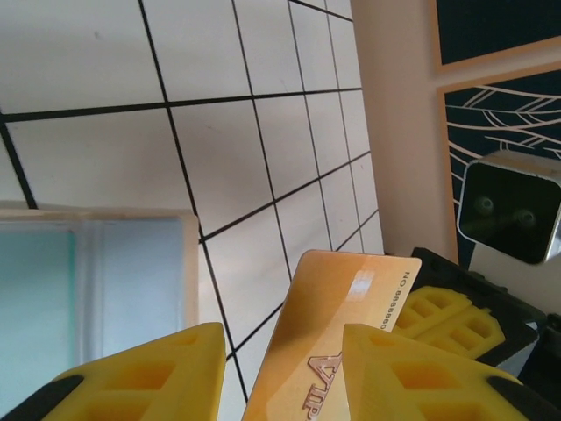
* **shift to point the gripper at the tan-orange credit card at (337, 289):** Right: 16 millimeters / up: 6 millimeters
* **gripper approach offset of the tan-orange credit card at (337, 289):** 14 millimeters
